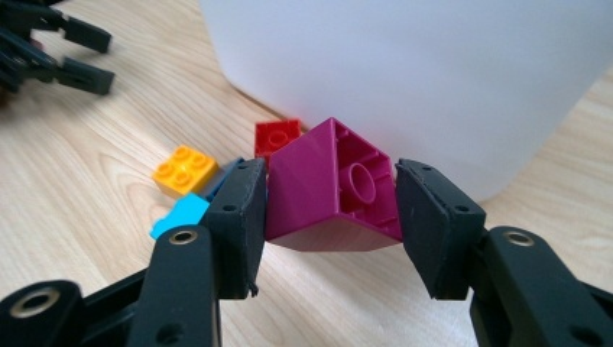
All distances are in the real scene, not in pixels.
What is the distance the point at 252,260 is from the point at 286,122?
0.501 ft

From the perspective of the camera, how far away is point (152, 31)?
1.206 ft

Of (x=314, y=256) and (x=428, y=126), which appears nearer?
(x=428, y=126)

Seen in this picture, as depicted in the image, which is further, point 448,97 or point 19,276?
point 19,276

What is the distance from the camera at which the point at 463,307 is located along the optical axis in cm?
16.0

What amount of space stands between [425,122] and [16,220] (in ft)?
0.885

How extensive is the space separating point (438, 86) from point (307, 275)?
118 mm

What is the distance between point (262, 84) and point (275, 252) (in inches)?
4.81

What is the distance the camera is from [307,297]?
169mm

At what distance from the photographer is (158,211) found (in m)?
0.210

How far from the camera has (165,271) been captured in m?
0.058

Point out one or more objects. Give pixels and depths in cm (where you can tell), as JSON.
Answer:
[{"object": "yellow-orange block", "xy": [184, 169], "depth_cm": 20.6}, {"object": "dark pink plastic building block", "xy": [333, 190]}, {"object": "light blue block", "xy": [179, 214], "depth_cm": 17.1}, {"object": "red block", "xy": [278, 135], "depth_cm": 21.8}]

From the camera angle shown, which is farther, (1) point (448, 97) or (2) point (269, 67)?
(2) point (269, 67)

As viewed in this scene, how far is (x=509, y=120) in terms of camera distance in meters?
0.130

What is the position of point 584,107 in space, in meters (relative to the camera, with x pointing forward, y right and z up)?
(0.243, 0.218, 0.051)

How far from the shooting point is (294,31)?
17.0cm

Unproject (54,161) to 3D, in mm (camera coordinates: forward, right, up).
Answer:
(246, -199, 9)

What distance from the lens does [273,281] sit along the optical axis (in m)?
0.176
